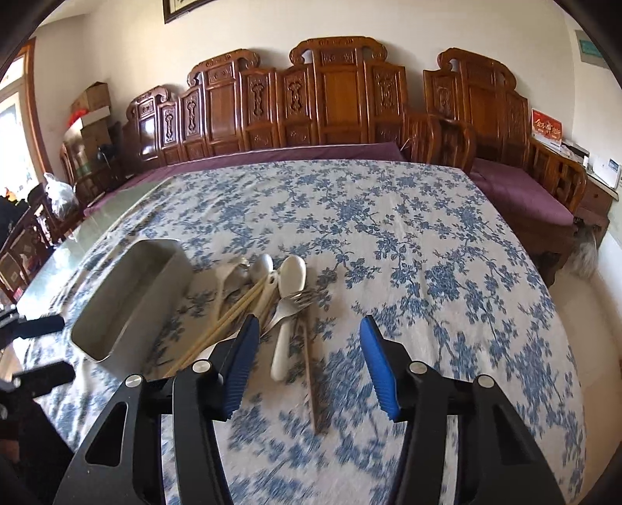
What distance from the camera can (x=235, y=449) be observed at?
15.5 centimetres

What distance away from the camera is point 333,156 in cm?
97.6

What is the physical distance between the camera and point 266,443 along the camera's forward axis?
160 millimetres

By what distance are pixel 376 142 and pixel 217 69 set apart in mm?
1075

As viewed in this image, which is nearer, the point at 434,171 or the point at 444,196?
the point at 444,196

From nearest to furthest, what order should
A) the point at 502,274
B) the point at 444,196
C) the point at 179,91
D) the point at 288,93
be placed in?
the point at 502,274, the point at 444,196, the point at 288,93, the point at 179,91

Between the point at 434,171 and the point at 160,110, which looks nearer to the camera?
the point at 434,171

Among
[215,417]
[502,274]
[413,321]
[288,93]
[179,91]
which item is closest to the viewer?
[215,417]

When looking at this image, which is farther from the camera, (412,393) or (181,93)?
(181,93)

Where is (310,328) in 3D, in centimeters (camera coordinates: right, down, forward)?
(0.1, 7.0, 24.9)

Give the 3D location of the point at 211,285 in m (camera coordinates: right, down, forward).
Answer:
(-0.135, 0.032, 0.310)

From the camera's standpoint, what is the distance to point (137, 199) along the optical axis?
0.65 meters

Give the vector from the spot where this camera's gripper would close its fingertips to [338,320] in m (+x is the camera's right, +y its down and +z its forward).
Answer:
(0.029, 0.027, 0.123)

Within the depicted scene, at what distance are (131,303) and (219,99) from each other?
1387 millimetres

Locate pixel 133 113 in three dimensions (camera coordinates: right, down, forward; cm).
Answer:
(-140.8, -119.0, 123.1)

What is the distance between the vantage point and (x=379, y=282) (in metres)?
0.29

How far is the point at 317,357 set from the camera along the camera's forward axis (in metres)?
0.22

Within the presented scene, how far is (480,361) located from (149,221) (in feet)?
2.24

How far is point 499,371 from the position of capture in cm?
17.1

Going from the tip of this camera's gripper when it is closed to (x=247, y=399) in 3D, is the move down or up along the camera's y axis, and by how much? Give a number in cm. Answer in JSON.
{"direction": "down", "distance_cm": 9.2}

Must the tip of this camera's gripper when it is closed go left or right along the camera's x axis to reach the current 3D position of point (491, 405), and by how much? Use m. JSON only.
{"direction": "right", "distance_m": 0.058}

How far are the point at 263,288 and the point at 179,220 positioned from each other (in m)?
0.32

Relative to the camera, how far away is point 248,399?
0.631ft

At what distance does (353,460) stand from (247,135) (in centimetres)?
147.0

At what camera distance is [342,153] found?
99.6cm

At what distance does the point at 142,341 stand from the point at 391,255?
34.1cm

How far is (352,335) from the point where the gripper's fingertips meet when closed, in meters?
0.12
